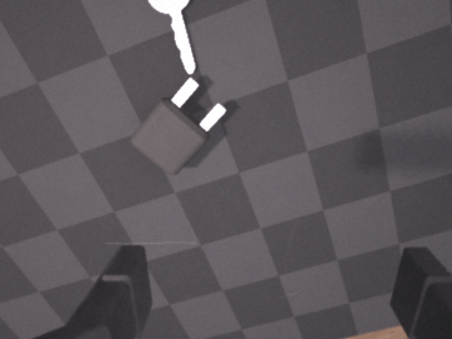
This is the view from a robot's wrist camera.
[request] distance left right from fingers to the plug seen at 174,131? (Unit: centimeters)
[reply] 5.2 cm to the left
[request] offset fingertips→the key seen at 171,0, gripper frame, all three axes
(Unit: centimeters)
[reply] 5.0 cm to the left / 9.0 cm up / 12.1 cm forward
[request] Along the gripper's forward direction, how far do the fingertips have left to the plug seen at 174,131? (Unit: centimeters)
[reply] 10.9 cm
